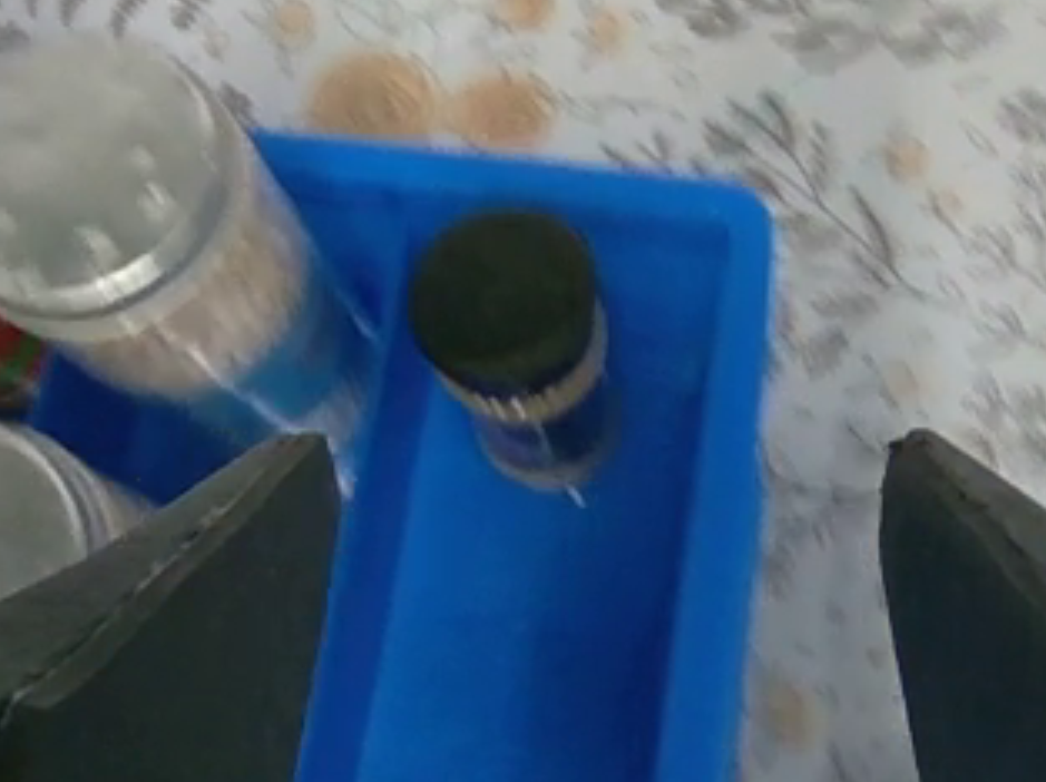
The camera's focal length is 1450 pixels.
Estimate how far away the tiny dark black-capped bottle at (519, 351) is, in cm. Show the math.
Real size ≈ 3.6 cm
Edge pixels: (435, 367), (606, 336)
Size in pixels = sqrt((606 - 435)^2 + (367 - 336)^2) = 174 px
Depth = focal length * real size / size in pixels = 1450 * 3.6 / 174 = 30.0 cm
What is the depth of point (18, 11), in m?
0.47
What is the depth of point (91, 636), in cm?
9.0
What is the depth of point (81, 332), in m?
0.27
